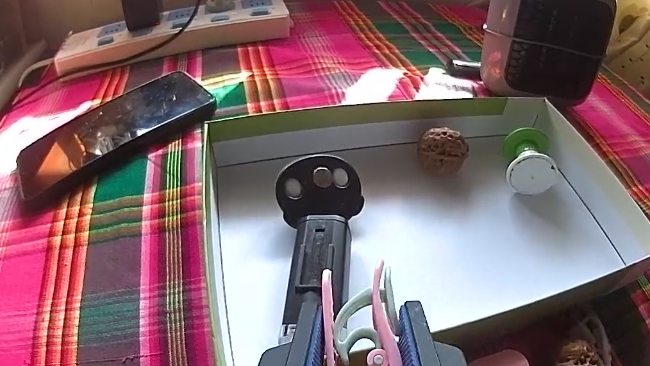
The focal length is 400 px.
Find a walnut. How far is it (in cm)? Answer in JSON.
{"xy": [441, 151], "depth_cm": 23.5}
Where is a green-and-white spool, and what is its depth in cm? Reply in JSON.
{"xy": [530, 162], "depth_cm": 22.7}
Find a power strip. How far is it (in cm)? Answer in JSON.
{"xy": [223, 29], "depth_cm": 34.6}
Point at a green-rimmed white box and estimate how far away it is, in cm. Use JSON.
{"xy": [360, 111], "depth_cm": 23.7}
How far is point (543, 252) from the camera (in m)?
0.217
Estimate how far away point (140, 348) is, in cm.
15.7
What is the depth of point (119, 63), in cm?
32.4
